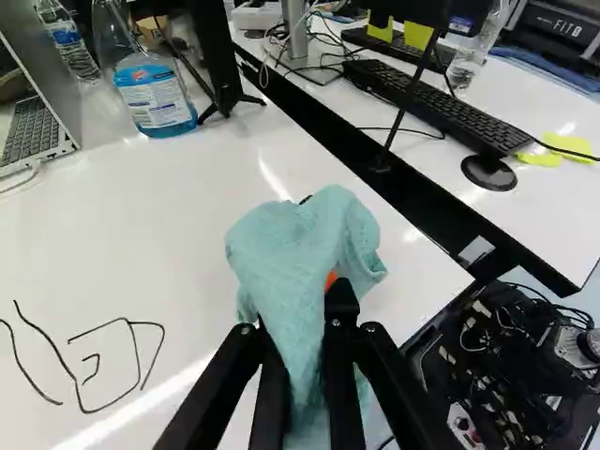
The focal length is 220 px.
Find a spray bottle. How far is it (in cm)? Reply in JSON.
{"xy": [161, 98], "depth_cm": 38.2}
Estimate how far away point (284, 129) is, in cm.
45.3
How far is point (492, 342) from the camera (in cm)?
75.2
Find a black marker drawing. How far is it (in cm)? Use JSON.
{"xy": [137, 356], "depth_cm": 22.9}
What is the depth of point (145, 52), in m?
0.34
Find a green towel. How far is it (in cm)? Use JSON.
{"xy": [300, 247], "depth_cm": 14.4}
